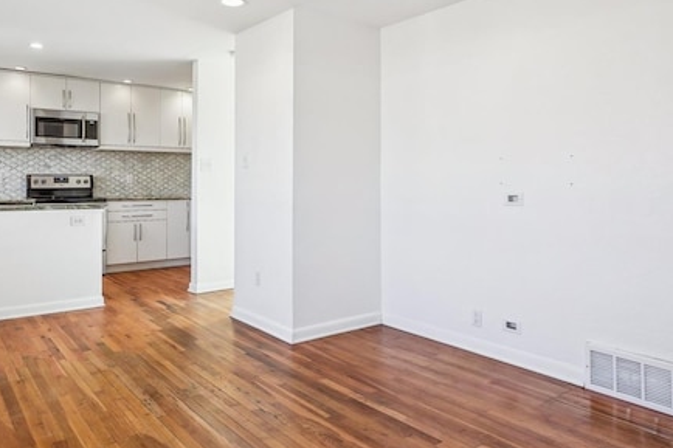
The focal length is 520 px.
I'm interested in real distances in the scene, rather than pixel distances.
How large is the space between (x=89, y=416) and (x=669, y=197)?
3.13 metres

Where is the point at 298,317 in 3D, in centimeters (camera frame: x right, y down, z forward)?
(-29, 68, 382)

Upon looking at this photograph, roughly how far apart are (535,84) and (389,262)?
1726 mm

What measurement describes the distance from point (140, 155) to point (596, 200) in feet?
19.4

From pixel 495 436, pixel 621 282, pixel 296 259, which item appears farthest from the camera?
pixel 296 259

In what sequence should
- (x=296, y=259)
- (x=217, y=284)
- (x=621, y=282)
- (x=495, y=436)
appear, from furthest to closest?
(x=217, y=284), (x=296, y=259), (x=621, y=282), (x=495, y=436)

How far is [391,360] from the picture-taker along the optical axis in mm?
3502

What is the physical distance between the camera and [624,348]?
300 centimetres

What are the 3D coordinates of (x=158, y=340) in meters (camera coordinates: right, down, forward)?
(-1.32, 0.86, 3.77)

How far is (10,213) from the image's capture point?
4.17 meters

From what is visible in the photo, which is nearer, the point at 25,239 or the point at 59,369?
the point at 59,369

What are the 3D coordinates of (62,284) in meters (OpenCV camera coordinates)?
(-2.47, 0.55, 4.49)

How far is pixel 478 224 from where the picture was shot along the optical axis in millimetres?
3631

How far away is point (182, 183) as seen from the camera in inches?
296

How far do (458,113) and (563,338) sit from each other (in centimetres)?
161

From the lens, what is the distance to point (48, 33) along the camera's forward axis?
4188 millimetres

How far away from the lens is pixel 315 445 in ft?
7.72

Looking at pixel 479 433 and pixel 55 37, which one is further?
pixel 55 37

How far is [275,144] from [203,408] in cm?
198

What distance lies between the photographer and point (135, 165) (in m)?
7.05

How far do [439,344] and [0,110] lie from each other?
211 inches

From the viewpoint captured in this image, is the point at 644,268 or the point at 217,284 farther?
the point at 217,284

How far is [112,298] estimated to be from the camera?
5063 millimetres
